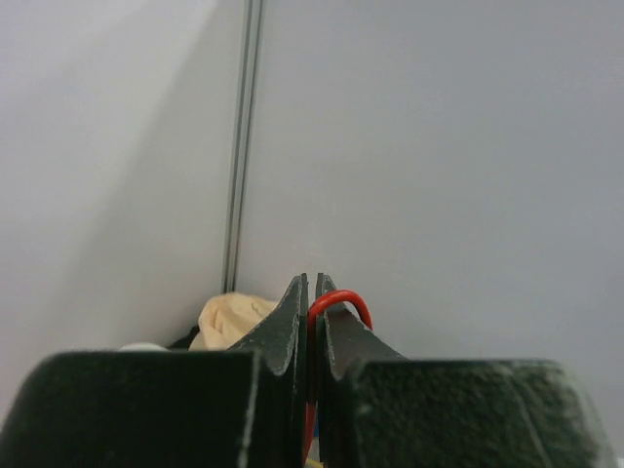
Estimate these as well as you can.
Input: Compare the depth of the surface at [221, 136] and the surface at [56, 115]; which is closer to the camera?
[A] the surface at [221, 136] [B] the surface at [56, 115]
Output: [B] the surface at [56, 115]
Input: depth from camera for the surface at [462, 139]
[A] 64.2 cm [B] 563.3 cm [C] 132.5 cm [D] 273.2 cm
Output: [A] 64.2 cm
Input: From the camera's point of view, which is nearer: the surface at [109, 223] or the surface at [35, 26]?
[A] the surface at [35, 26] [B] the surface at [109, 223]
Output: [A] the surface at [35, 26]
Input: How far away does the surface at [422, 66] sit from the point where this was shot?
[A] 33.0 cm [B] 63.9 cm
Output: [B] 63.9 cm
